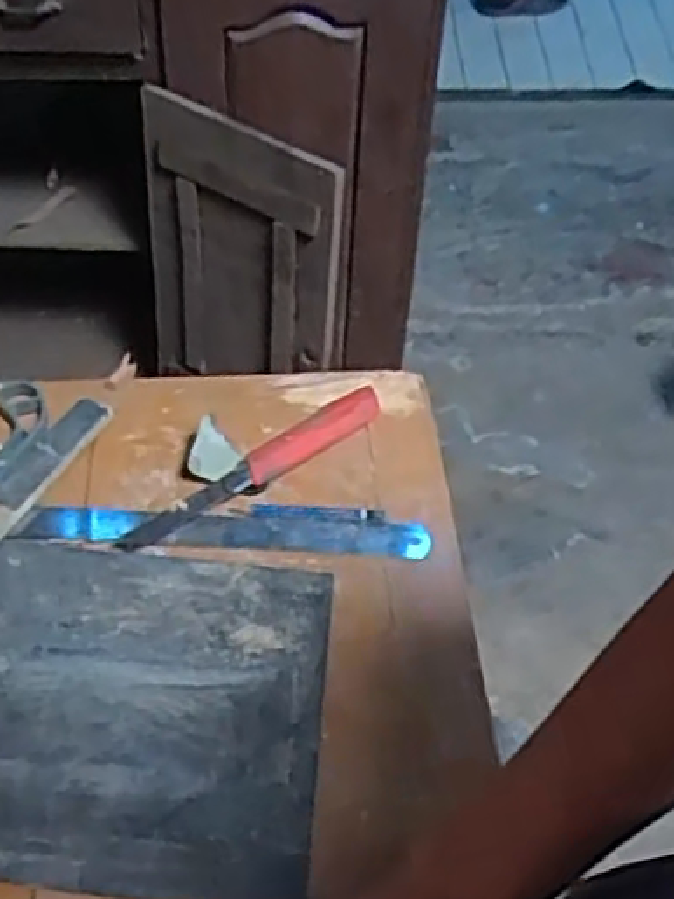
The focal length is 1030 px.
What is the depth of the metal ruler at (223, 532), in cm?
68.2
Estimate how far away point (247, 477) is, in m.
0.700
